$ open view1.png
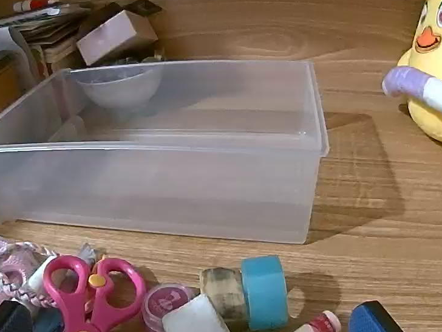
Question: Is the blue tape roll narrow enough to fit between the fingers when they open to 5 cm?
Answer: Yes.

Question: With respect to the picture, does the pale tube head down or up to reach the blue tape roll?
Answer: Up.

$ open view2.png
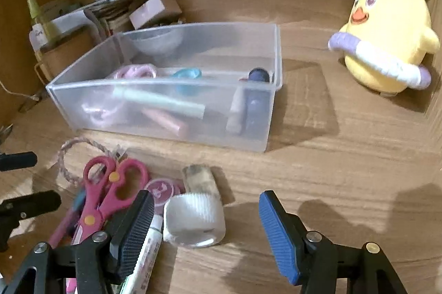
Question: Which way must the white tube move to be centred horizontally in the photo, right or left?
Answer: Right.

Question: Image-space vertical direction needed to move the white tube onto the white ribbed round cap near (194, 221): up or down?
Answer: Up.

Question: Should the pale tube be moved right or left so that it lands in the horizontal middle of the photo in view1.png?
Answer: Left.

